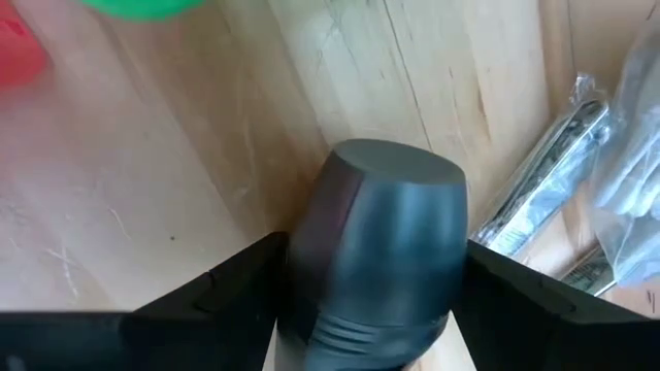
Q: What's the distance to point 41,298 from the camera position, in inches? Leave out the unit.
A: 3.4
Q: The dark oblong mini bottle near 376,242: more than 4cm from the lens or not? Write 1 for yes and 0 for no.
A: 1
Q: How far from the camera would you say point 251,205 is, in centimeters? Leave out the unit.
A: 9.2
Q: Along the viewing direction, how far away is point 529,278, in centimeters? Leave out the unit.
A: 7.2
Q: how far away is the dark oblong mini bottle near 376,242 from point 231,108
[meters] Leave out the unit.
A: 0.047
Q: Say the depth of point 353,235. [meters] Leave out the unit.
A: 0.076
